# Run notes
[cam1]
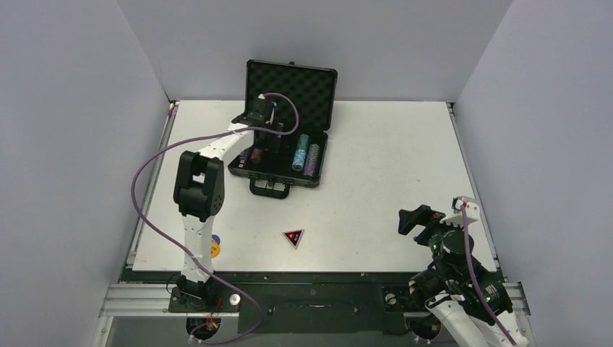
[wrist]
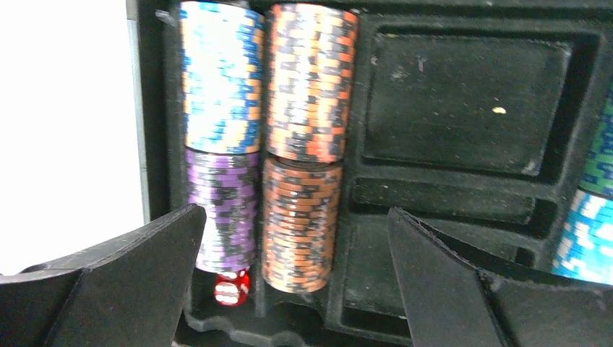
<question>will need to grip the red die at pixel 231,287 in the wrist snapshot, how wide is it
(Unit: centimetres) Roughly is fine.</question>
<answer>About 2 centimetres, judging by the image.</answer>
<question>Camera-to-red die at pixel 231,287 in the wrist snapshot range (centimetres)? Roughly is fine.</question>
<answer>Looks like 20 centimetres.</answer>
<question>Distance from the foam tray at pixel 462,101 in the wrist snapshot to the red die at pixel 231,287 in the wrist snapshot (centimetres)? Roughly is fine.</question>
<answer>17 centimetres or so.</answer>
